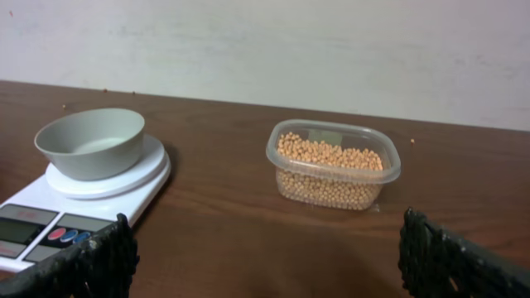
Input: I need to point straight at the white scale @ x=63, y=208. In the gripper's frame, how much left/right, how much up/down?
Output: Shift 0.223 m to the left and 0.113 m down.
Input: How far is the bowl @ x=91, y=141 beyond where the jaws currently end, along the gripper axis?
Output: 0.267 m from the fingertips.
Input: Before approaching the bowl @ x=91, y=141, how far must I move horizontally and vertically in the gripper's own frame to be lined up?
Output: The in-plane displacement from the gripper axis to the bowl @ x=91, y=141 amounts to 0.240 m to the left and 0.076 m down.
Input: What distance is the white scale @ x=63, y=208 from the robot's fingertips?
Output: 0.301 m from the fingertips.
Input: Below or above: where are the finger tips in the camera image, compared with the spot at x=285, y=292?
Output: In the camera image, the finger tips are above the spot at x=285, y=292.
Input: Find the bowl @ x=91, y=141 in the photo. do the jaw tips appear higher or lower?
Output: The jaw tips are lower in the photo.
